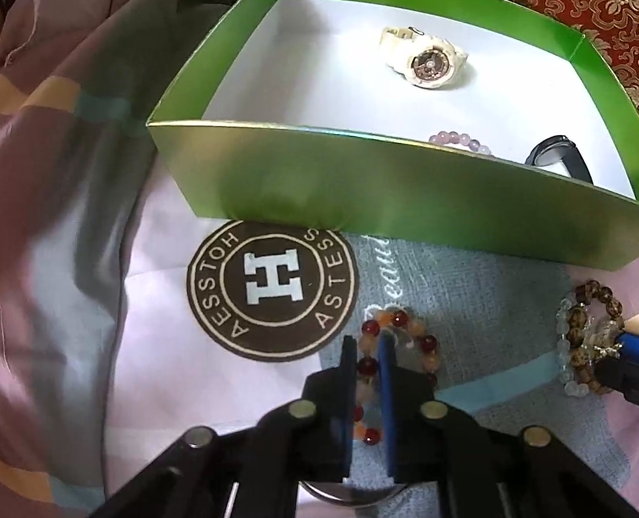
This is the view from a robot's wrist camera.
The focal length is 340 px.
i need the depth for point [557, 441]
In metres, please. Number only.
0.053
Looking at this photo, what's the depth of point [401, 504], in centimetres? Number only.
10.9
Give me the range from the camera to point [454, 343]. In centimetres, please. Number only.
14.5
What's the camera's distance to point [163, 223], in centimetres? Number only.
16.6
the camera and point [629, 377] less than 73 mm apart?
no
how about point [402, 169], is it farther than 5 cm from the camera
yes
